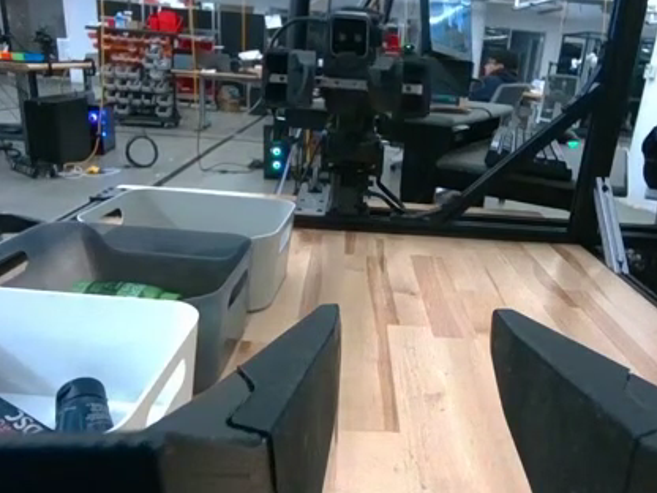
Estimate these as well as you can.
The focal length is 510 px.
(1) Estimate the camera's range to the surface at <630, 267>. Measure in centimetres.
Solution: About 67.1cm.
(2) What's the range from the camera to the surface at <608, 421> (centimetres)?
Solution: Estimated at 6.1cm.
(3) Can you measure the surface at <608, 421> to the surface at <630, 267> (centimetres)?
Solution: That's roughly 72.0cm.
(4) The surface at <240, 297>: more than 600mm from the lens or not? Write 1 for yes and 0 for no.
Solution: 0
